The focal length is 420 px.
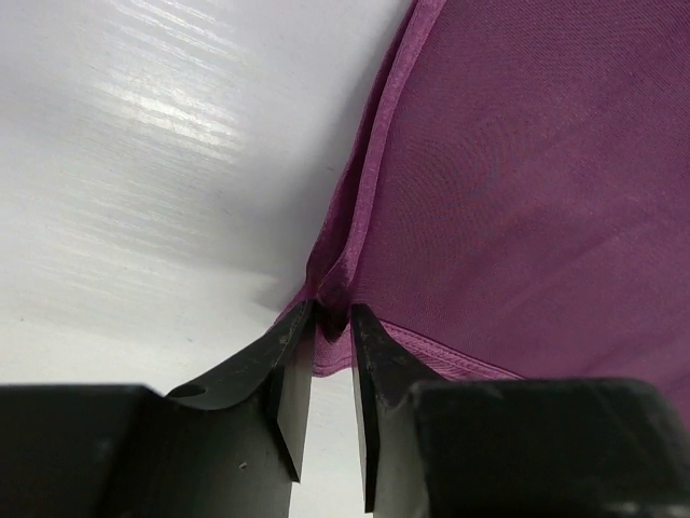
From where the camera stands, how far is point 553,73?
0.13 meters

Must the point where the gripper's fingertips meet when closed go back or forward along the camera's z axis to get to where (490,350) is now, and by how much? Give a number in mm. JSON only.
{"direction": "forward", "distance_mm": 39}

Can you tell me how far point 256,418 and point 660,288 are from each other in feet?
0.60

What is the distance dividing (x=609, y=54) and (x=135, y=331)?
19.2 centimetres

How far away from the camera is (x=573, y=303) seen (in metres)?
0.18

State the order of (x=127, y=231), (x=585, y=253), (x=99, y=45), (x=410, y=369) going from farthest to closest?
(x=585, y=253) → (x=127, y=231) → (x=99, y=45) → (x=410, y=369)

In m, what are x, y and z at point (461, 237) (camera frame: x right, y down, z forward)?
(0.042, -0.010, 0.157)

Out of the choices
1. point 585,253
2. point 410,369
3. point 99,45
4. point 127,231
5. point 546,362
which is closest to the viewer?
point 410,369

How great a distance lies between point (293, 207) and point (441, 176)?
5.2cm

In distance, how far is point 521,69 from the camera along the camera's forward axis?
12.8cm

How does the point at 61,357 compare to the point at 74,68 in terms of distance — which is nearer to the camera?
the point at 74,68

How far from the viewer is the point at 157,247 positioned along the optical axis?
0.484 ft

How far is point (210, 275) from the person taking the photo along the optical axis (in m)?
0.16

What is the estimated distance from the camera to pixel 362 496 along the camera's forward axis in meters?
0.25

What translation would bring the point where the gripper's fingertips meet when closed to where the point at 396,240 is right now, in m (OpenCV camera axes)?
(0.023, -0.025, 0.006)

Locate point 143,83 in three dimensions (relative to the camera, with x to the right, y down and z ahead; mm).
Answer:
(-58, -52, 119)

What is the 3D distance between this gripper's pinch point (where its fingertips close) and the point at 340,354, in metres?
0.03

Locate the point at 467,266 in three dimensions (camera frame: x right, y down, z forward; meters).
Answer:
(0.046, 0.000, 0.164)

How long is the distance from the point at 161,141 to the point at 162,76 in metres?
0.02

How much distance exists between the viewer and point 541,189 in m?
0.15

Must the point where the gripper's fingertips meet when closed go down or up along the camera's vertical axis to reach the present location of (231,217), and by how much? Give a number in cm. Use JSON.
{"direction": "up", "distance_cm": 3.2}

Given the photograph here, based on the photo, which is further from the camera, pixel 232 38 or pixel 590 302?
pixel 590 302

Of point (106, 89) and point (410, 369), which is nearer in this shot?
point (410, 369)

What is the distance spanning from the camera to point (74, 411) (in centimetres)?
3.3

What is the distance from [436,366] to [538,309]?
50 mm

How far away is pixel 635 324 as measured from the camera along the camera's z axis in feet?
0.61

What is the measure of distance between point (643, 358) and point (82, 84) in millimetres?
250
